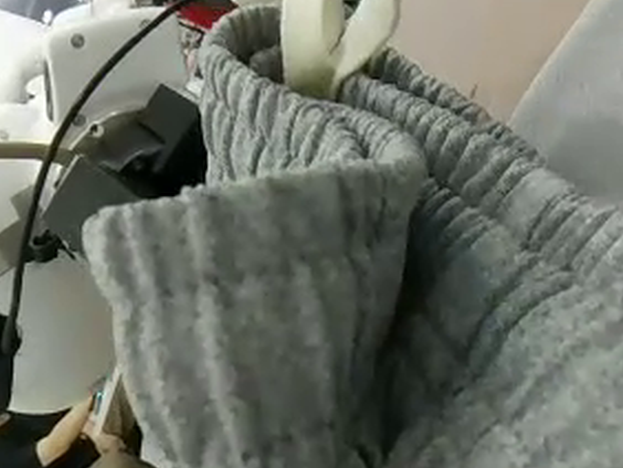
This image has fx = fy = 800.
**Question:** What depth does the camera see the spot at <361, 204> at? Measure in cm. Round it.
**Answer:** 10cm

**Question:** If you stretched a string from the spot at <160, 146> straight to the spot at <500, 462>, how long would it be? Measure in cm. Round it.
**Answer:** 26cm

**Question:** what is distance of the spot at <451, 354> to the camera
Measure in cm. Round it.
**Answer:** 9cm

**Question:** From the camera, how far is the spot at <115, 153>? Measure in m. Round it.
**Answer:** 0.31m

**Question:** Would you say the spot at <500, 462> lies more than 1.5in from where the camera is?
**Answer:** Yes

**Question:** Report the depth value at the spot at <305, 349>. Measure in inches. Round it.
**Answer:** 4in

